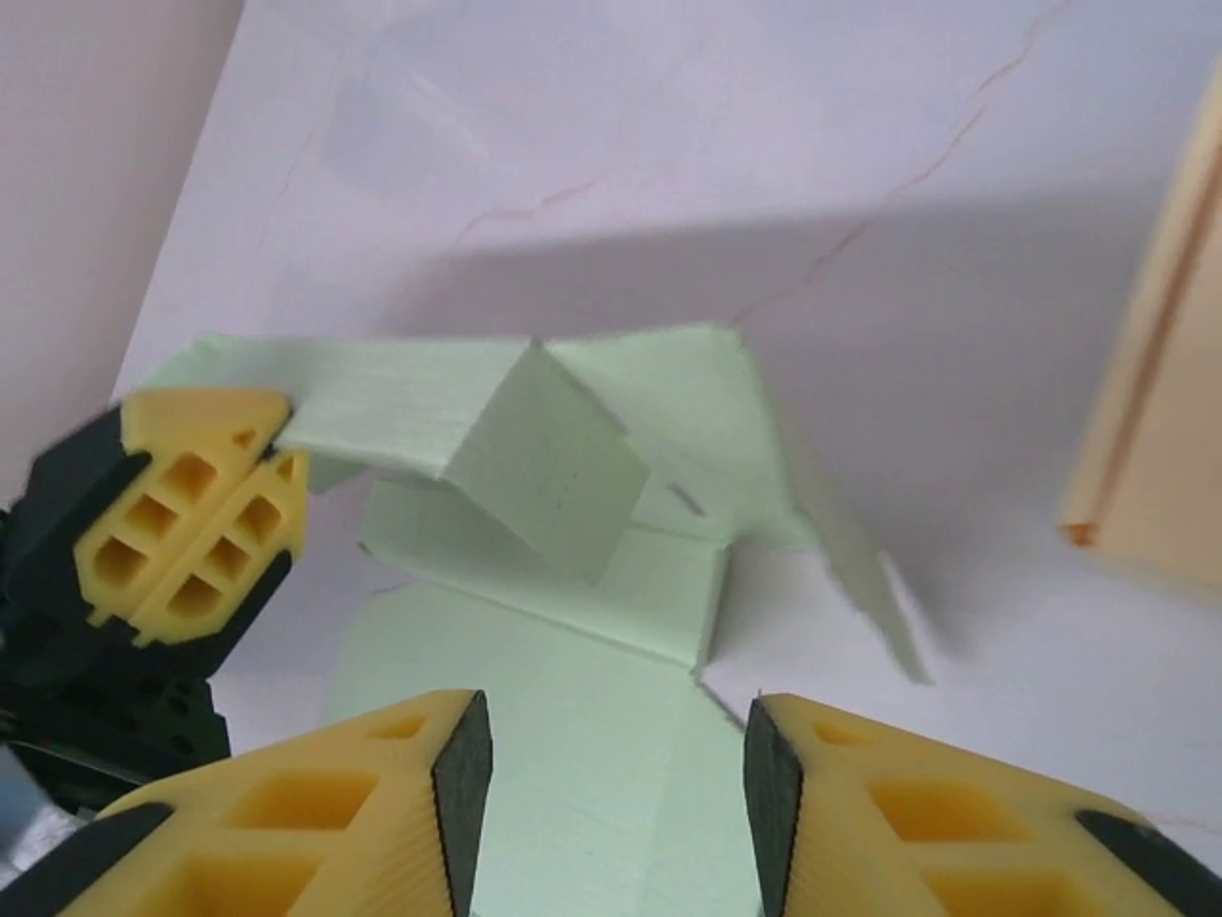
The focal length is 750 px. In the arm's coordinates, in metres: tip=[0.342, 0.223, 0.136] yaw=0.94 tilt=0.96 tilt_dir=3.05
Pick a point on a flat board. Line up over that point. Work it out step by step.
Flat board: pixel (1169, 383)
Where the gripper would land: (907, 715)
Offset right in the image ≈ 0.066 m
Offset up in the image ≈ 0.059 m
Image right, in the arm's axes = (cos(yaw), sin(yaw)) = (cos(0.94), sin(0.94)) = (0.590, 0.808)
Image up, in the arm's axes = (-sin(yaw), cos(yaw)) = (-0.808, 0.590)
Move = offset right × image right + offset up × image up = 0.066 × (0.590, 0.808) + 0.059 × (-0.808, 0.590) = (-0.009, 0.088) m
Target = tip + move = (0.342, 0.223) + (-0.009, 0.088) = (0.333, 0.311) m
Distance to move = √((-0.009)² + 0.088²) = 0.088 m
Already lined up (within 0.02 m)? 0.088 ≥ 0.02, so no
